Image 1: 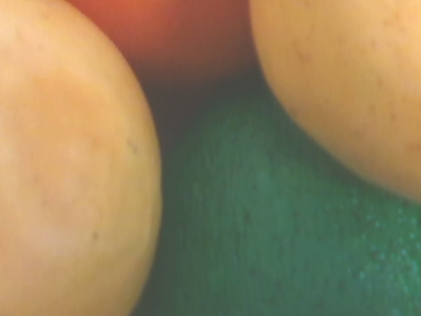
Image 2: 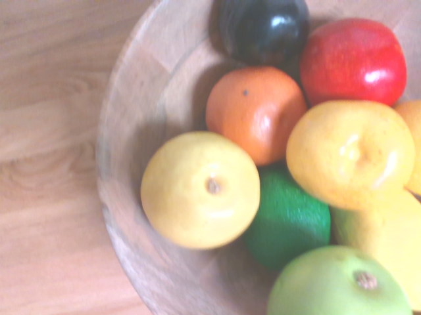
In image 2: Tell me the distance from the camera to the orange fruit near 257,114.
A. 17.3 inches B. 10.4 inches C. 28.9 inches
B.
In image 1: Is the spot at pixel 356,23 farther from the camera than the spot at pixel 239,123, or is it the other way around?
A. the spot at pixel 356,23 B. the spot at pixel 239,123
B.
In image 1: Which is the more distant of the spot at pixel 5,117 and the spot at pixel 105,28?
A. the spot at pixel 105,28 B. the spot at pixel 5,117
A.
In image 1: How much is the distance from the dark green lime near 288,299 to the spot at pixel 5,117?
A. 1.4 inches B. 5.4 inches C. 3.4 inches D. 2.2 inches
D.
